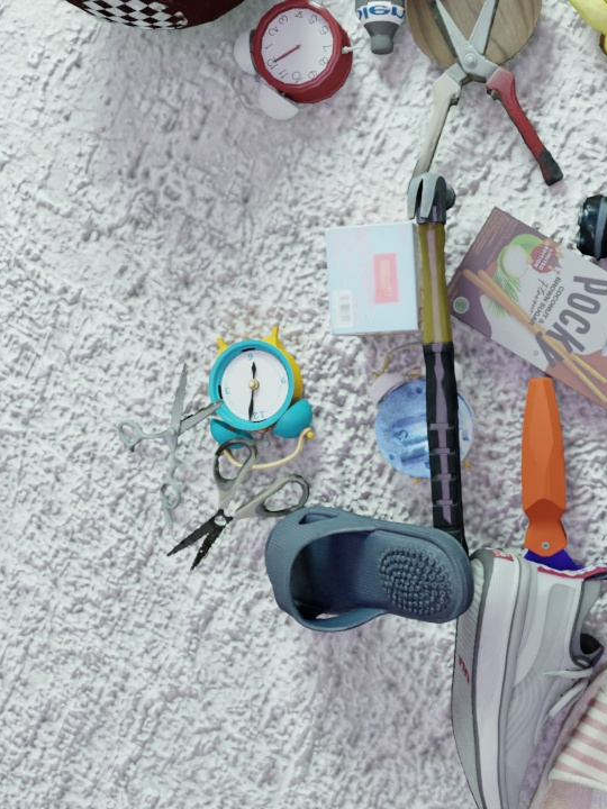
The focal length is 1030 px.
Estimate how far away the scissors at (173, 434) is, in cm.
97.7
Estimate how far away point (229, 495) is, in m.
0.96
